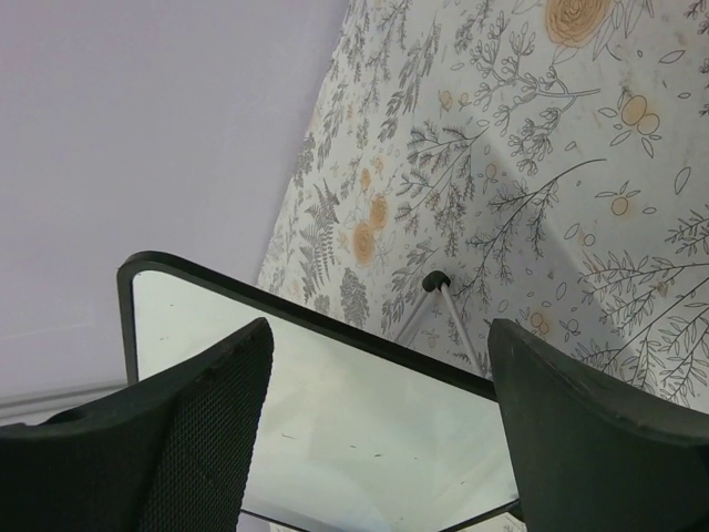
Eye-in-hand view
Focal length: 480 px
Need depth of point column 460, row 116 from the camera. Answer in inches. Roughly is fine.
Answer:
It's 12 inches away.
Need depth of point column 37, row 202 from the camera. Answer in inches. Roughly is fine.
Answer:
It's 21 inches away.
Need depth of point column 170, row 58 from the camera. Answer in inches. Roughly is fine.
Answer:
It's 18 inches away.
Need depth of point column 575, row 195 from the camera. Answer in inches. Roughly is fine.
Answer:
It's 9 inches away.
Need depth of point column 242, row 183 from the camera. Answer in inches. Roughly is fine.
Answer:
It's 24 inches away.
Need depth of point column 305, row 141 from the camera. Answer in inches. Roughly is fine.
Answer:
It's 22 inches away.
